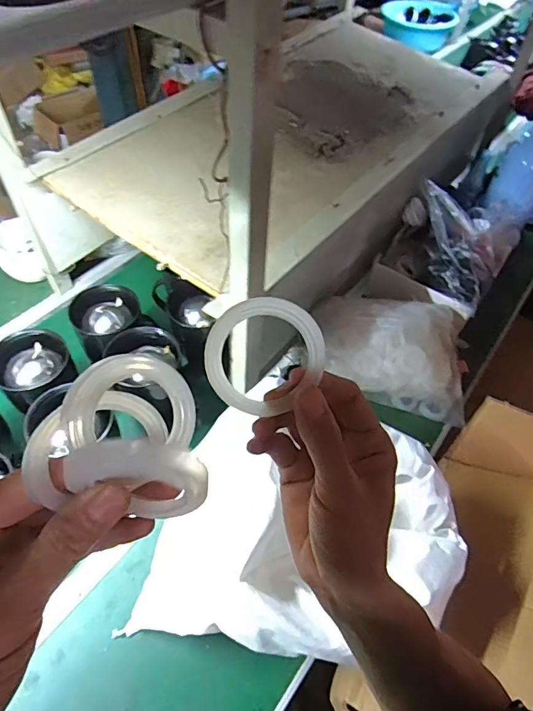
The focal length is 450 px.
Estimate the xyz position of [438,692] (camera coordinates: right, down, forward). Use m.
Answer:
(0.111, 0.218, 0.290)

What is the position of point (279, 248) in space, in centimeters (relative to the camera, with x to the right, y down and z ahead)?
(2.3, -18.3, 76.9)

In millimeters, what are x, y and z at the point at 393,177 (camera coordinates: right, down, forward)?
(253, -354, 887)

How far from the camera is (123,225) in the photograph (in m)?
0.79

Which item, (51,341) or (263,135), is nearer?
(263,135)

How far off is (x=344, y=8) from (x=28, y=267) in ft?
4.10

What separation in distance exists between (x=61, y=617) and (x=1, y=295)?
788 mm

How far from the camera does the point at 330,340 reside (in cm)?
88.3

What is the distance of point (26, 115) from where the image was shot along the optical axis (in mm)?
1703

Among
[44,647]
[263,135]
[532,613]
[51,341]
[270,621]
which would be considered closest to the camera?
[263,135]

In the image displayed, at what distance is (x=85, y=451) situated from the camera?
179 mm

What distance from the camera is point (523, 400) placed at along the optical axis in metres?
1.14

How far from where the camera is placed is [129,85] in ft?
4.55

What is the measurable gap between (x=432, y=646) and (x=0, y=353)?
762mm

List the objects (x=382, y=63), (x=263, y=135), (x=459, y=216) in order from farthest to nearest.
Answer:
(x=382, y=63) > (x=459, y=216) > (x=263, y=135)

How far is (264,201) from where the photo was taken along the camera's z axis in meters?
0.51

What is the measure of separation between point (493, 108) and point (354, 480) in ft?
4.65

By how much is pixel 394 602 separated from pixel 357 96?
1192 millimetres

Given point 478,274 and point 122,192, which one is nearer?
point 122,192

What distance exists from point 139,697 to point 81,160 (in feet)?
3.06

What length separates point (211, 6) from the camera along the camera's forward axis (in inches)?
14.43

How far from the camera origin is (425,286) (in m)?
1.03

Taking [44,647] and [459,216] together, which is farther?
[459,216]
